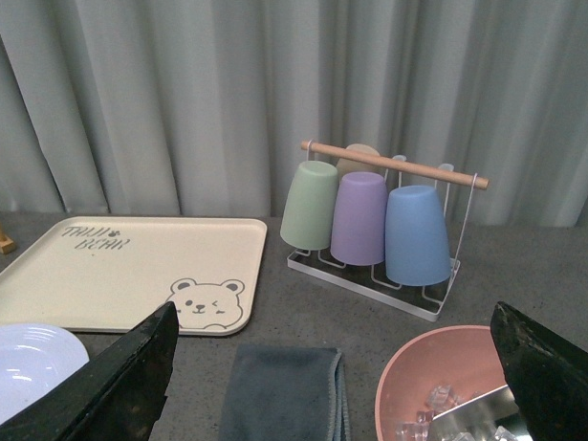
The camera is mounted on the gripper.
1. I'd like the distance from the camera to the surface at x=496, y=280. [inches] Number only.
22.0
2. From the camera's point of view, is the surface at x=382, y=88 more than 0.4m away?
Yes.
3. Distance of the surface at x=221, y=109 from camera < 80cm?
Yes.
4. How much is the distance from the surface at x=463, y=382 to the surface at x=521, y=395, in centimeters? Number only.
30.0
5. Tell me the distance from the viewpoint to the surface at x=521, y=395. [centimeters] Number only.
8.7
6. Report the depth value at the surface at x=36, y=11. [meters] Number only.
0.563
